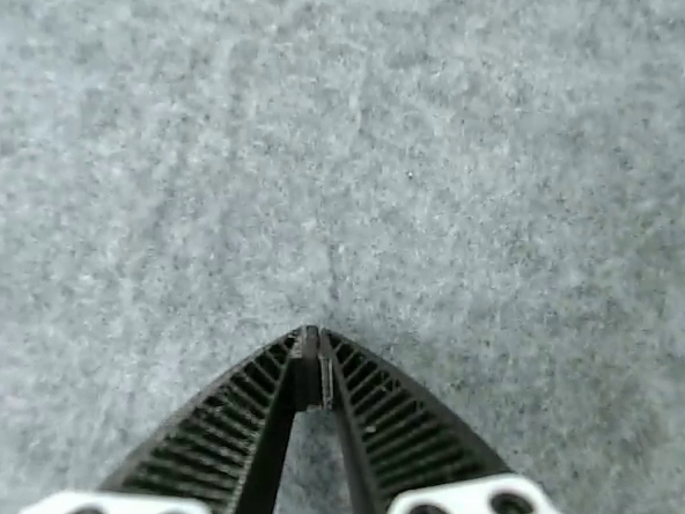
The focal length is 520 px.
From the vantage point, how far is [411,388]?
0.102 m

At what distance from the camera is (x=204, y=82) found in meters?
0.142

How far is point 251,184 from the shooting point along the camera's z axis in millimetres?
137

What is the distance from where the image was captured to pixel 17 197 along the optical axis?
0.456 feet

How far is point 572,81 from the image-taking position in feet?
0.457

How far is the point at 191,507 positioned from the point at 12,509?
8.3cm

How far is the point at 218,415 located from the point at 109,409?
0.048 metres

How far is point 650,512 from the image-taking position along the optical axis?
120mm

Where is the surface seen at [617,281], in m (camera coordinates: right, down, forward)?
(0.067, 0.006, 0.130)

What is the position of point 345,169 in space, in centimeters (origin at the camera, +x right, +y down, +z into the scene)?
(0.1, -2.3, 13.7)

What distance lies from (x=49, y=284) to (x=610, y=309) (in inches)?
5.52

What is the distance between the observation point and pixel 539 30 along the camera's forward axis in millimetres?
142

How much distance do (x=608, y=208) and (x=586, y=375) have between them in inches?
1.65

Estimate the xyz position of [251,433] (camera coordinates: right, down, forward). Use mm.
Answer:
(-16, 31, 93)

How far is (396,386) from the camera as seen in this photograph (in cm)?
10.4

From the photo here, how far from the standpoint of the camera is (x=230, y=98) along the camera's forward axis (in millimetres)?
141

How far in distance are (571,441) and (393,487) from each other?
0.208 feet

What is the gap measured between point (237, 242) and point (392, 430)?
0.215 ft
